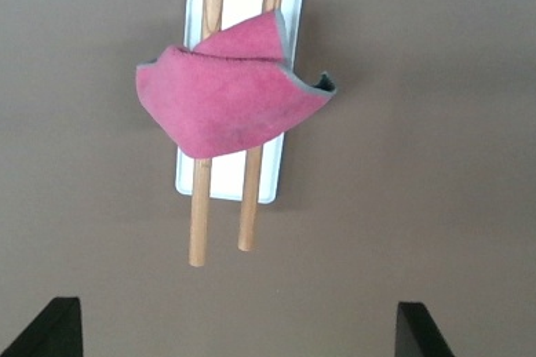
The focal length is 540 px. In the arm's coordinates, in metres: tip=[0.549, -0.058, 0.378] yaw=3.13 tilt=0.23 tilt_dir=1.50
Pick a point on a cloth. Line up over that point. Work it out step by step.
Cloth: pixel (222, 97)
Going straight down, the gripper lands at: (264, 111)
Gap right in the image ≈ -0.029 m
Gap up in the image ≈ 0.014 m
Image right, in the arm's axes = (cos(yaw), sin(yaw)) = (cos(3.13), sin(3.13)) = (-1.000, 0.012)
Image up, in the arm's axes = (-sin(yaw), cos(yaw)) = (-0.012, -1.000)
Move = gap right × image right + gap up × image up = -0.029 × (-1.000, 0.012) + 0.014 × (-0.012, -1.000) = (0.029, -0.014) m
New position = tip + move = (0.549, -0.058) + (0.029, -0.014) = (0.578, -0.072) m
Distance to move = √(0.029² + (-0.014)²) = 0.032 m
Lined up already (within 0.02 m)? 0.032 ≥ 0.02, so no
